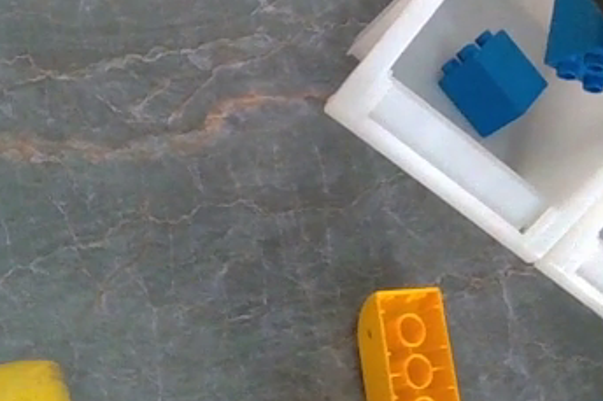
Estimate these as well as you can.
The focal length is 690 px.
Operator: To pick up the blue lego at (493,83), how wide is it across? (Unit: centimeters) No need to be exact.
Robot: 4cm.
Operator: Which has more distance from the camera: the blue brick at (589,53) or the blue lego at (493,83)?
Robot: The blue lego.
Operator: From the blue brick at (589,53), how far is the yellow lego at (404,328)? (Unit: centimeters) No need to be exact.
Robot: 14cm.
